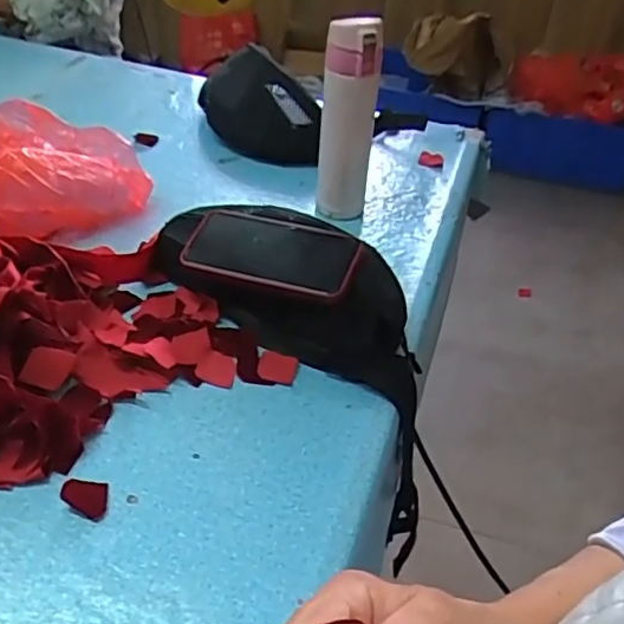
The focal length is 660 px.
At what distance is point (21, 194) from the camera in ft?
2.198

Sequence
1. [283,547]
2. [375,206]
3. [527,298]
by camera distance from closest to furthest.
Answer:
[283,547], [375,206], [527,298]

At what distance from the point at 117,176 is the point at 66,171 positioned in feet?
0.200

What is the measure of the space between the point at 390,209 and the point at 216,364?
338mm

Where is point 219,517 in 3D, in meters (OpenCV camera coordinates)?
(-0.069, 0.152, 0.481)

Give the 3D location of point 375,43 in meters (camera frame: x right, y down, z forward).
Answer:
(0.062, -0.263, 0.655)

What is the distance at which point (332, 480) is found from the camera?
0.509m

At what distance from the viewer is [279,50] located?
2666mm

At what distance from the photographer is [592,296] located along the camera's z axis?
73.51 inches

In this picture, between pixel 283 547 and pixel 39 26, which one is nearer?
pixel 283 547

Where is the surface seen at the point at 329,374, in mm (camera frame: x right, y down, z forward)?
(16, 57, 596)

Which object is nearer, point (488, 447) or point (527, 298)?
point (488, 447)

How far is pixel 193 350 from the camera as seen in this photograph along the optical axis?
0.595 m

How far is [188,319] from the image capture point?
620mm

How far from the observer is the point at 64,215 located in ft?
2.306

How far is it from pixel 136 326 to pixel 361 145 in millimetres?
336

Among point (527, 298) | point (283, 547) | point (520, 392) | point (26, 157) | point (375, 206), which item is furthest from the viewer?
point (527, 298)

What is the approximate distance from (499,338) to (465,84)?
1.183 meters

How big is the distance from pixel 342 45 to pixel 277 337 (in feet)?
0.982

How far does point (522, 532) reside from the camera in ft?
4.204

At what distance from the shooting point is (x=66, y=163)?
713 millimetres

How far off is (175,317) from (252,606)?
28.7cm

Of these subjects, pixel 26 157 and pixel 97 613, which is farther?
pixel 26 157
